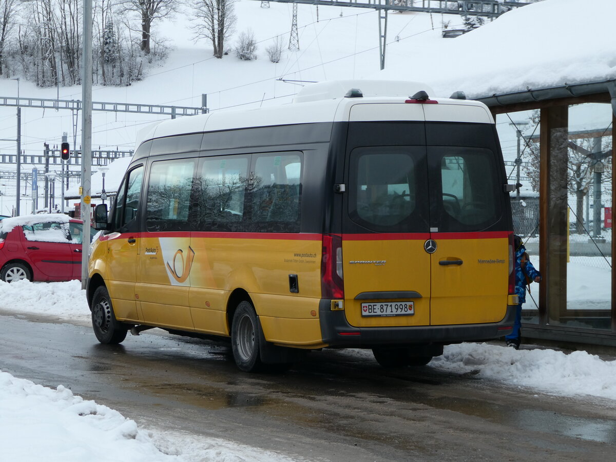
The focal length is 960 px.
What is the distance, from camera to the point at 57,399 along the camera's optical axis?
7.21m

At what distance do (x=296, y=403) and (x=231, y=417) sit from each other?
0.81 metres

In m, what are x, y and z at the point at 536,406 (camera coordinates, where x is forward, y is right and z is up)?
(8.19, 1.94, -1.49)

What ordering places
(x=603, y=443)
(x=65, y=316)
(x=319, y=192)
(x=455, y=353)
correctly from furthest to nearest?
(x=65, y=316) > (x=455, y=353) > (x=319, y=192) > (x=603, y=443)

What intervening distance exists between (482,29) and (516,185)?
372 cm

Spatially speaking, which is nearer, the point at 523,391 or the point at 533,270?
the point at 523,391

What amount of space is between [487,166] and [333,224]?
5.61ft

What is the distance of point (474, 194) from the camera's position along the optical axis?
915cm

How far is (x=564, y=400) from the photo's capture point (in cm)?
854

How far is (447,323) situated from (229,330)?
2426 mm

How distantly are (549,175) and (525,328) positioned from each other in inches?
79.3

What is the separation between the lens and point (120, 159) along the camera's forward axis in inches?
2837

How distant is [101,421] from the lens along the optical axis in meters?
6.43

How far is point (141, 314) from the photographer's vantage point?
461 inches

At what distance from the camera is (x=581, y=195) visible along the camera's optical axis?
12.1 metres

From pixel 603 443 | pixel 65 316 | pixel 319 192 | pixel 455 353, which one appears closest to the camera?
pixel 603 443

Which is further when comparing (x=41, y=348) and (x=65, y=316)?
(x=65, y=316)

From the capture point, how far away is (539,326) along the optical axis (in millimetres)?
12453

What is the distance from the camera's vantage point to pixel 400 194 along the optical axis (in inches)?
348

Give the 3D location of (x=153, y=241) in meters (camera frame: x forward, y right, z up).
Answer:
(11.38, -1.82, -0.12)

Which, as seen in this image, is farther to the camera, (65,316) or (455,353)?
(65,316)

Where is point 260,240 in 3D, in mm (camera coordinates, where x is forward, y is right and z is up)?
(9438, -464, -93)

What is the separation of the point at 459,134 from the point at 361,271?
5.53ft
